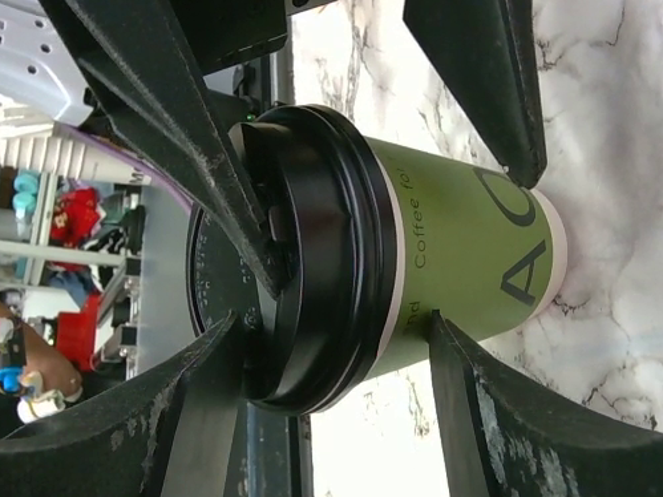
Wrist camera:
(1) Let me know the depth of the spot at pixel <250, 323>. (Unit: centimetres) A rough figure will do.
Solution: About 14 cm.
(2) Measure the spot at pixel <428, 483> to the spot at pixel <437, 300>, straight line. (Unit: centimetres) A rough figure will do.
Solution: About 14 cm.
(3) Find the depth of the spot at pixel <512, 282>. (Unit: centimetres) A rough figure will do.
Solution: About 17 cm.
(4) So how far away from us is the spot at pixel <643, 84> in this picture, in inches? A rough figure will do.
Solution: About 7 in.
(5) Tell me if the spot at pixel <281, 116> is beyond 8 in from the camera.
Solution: No.
